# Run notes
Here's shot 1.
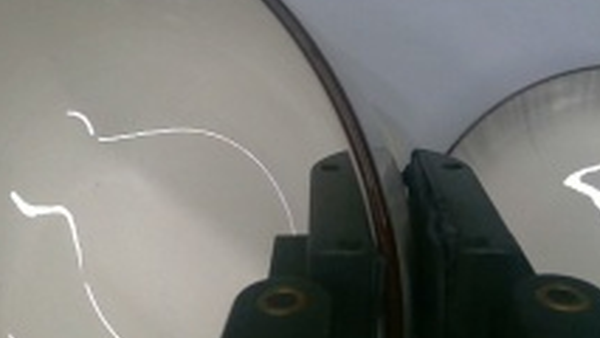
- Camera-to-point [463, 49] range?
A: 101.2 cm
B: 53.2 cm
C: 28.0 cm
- C
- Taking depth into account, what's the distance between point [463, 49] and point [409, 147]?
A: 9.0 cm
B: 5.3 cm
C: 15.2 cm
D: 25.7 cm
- B
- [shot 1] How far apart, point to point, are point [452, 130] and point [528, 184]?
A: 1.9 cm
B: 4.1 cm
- B
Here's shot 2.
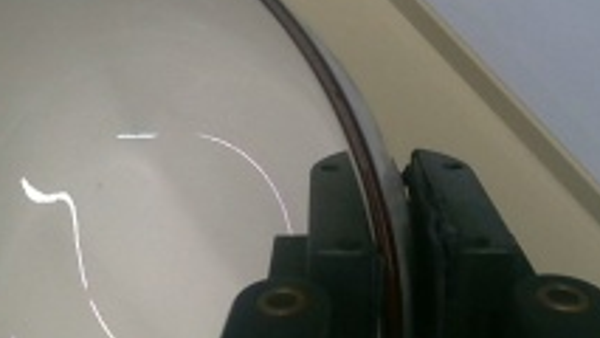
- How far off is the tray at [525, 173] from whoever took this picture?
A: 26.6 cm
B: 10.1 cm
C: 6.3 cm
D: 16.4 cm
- A
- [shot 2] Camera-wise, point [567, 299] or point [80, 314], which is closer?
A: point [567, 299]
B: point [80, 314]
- A
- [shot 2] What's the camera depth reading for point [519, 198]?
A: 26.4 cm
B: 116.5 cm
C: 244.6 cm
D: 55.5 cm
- A
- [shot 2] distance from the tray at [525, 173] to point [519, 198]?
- 1.2 cm.
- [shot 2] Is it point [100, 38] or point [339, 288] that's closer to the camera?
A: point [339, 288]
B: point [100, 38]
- A
